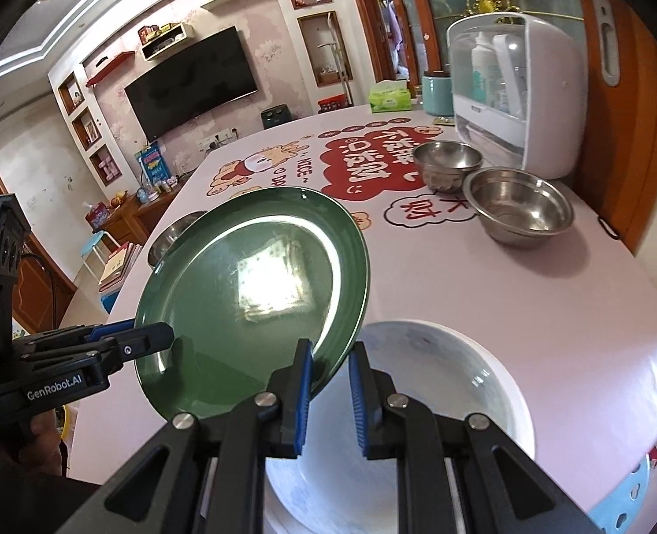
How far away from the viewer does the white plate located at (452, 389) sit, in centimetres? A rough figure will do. 18 cm.
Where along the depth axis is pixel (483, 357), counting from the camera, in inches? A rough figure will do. 7 in.
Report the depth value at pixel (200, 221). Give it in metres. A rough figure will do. 0.20 m.
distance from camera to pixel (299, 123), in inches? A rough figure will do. 34 in.
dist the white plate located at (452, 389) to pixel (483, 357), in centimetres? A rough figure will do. 4 cm.
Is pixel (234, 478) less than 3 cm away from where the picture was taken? No.
